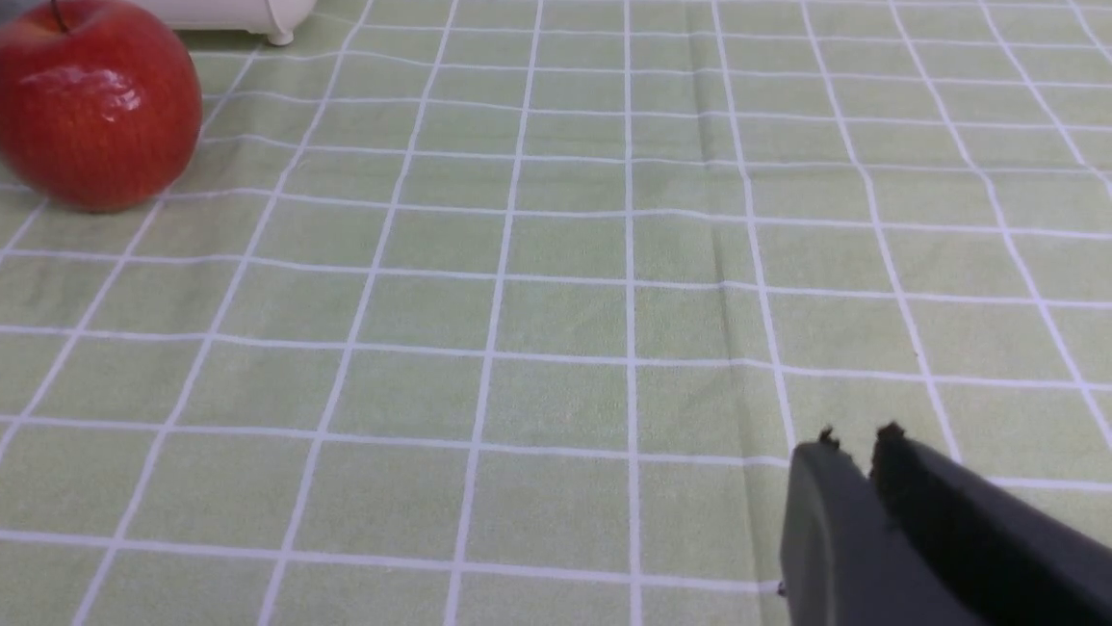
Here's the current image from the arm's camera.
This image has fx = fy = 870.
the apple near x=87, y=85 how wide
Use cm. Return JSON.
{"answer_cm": 7.8}

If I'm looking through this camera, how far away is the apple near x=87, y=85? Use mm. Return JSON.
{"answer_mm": 311}

